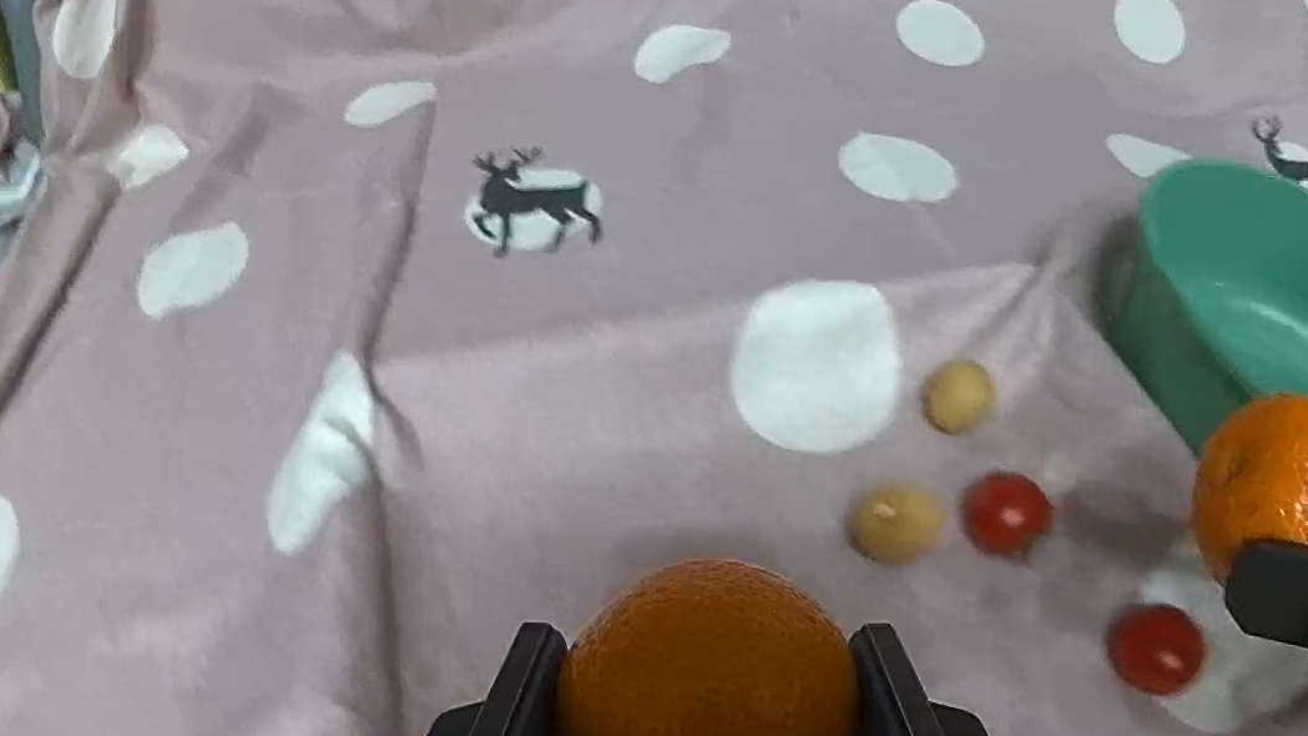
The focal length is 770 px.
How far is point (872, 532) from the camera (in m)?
0.233
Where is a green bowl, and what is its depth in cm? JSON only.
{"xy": [1247, 286], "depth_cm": 32.0}
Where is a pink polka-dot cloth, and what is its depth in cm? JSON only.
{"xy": [519, 218], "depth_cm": 35.5}
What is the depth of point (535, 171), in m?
0.385
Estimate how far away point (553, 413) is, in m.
0.261
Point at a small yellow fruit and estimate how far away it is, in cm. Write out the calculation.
Position in the image: (893, 523)
Endpoints: (849, 523), (943, 523)
Apparent size = 943 - 849 = 94 px
Real size: about 3.0 cm
Distance from the camera = focal length * real size / apparent size = 770 * 3.0 / 94 = 24.6 cm
